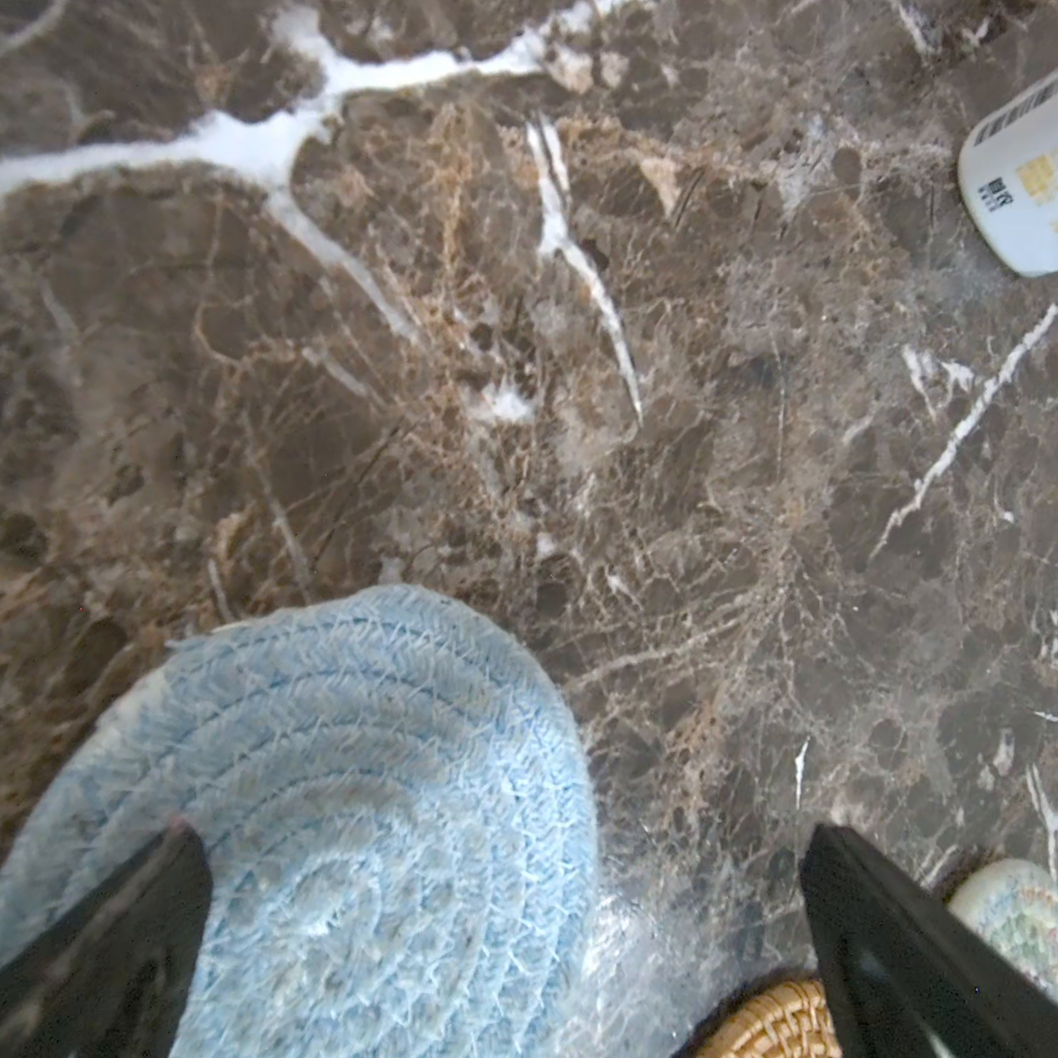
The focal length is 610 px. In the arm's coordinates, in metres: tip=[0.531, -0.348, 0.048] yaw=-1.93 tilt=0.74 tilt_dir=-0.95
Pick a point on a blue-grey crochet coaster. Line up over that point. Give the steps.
Blue-grey crochet coaster: at (356, 736)
Spot straight below the gripper: (450, 812)
Offset right in the image ≈ -0.019 m
Offset up in the image ≈ 0.015 m
Image right, in the arm's axes = (cos(yaw), sin(yaw)) = (cos(-1.93), sin(-1.93)) = (-0.352, -0.936)
Image up, in the arm's axes = (-sin(yaw), cos(yaw)) = (0.936, -0.352)
Move = offset right × image right + offset up × image up = -0.019 × (-0.352, -0.936) + 0.015 × (0.936, -0.352) = (0.021, 0.013) m
Goal = tip + move = (0.531, -0.348) + (0.021, 0.013) = (0.552, -0.335) m
Length of the move = √(0.021² + 0.013²) = 0.025 m
Lined up before moving (within 0.02 m)? 0.025 ≥ 0.02, so no
